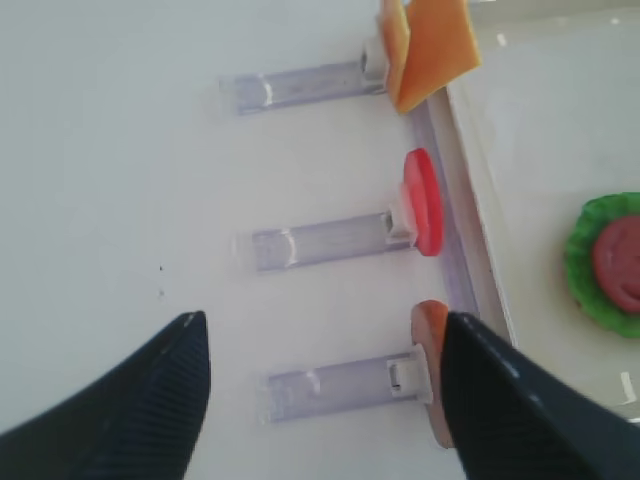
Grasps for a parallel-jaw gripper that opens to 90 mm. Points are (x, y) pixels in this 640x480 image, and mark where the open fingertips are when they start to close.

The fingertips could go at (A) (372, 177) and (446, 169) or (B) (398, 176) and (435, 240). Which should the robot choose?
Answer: A

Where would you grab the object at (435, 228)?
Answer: [[387, 192], [447, 209]]

